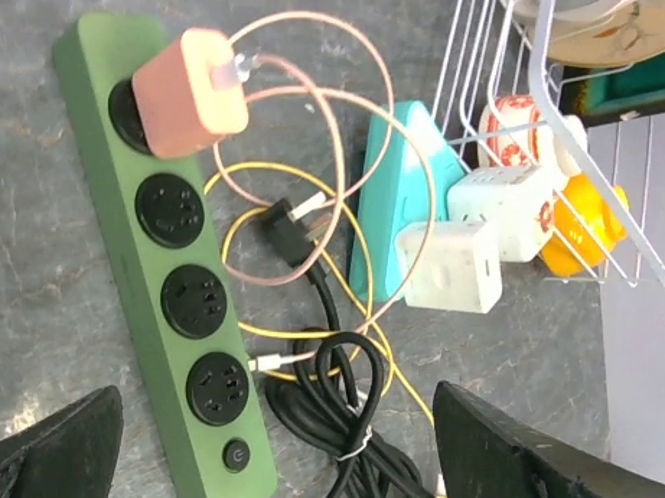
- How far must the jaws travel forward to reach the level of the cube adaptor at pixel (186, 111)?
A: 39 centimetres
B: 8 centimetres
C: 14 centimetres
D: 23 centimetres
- C
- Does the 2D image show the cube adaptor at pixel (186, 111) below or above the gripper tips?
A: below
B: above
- B
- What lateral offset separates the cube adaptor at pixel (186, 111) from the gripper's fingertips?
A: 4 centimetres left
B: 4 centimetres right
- A
